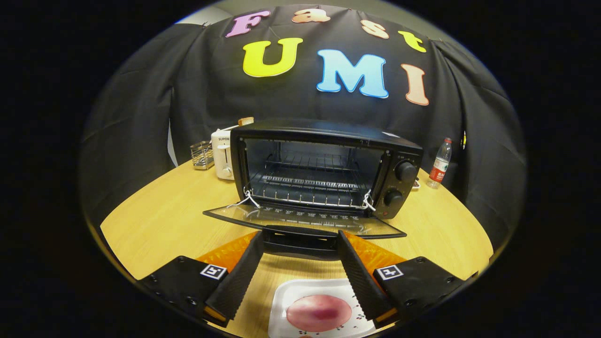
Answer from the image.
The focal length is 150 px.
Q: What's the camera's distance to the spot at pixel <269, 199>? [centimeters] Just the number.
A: 28.6
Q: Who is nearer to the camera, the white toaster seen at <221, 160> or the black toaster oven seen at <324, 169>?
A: white toaster
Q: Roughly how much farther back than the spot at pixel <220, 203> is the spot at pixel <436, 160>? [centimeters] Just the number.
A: 9.2
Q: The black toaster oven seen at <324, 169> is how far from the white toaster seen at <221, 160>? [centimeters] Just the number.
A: 28.0
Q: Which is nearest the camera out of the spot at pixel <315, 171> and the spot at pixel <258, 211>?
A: spot at pixel <258, 211>
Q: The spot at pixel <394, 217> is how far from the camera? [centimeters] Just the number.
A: 26.0
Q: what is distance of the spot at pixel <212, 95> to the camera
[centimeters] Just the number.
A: 60.2
